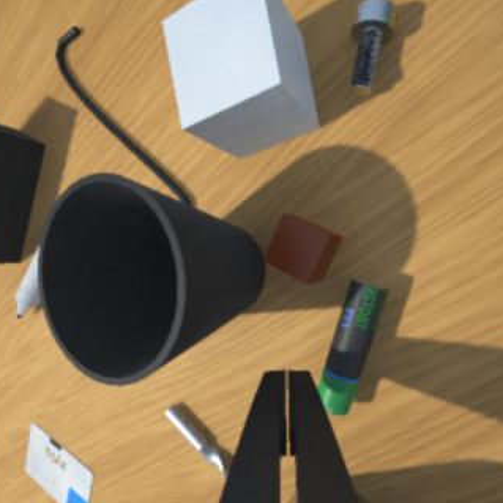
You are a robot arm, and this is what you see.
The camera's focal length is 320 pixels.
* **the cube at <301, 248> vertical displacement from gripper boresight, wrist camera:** 2.2 in up
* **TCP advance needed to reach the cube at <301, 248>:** 1.0 in
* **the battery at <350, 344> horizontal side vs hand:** right
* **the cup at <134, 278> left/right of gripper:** left
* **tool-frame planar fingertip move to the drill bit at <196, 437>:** 2.3 in to the left, 2.9 in down
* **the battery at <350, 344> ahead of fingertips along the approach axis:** 0.3 in
